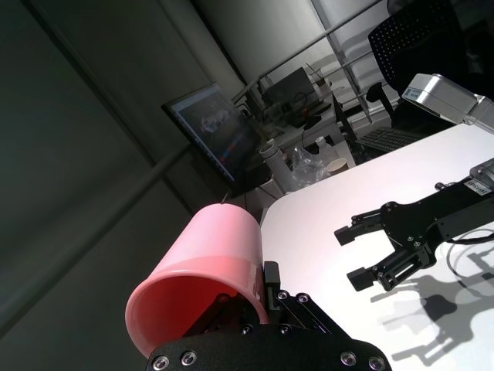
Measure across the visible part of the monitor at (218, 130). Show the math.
Actual size ≈ 36.9 cm
Endpoints: (188, 94), (246, 164)
Apparent size = √((246 - 188)² + (164 - 94)²) = 91 px
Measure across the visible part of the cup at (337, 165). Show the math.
Actual size ≈ 7.4 cm
Endpoints: (326, 171), (347, 162)
Apparent size = √((347 - 326)² + (171 - 162)²) = 23 px
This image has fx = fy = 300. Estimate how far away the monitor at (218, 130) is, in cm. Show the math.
Depth = focal length × actual size / apparent size = 300 × 36.9 / 91 = 121.6 cm
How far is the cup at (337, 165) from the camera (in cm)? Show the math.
Depth = focal length × actual size / apparent size = 300 × 7.4 / 23 = 96.5 cm
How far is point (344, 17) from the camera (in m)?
2.571
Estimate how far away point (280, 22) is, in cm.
269.1
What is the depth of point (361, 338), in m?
0.359
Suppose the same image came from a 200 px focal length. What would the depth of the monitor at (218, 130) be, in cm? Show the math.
Depth = focal length × actual size / apparent size = 200 × 36.9 / 91 = 81.1 cm
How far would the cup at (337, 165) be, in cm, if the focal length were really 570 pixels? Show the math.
Depth = focal length × actual size / apparent size = 570 × 7.4 / 23 = 183.4 cm
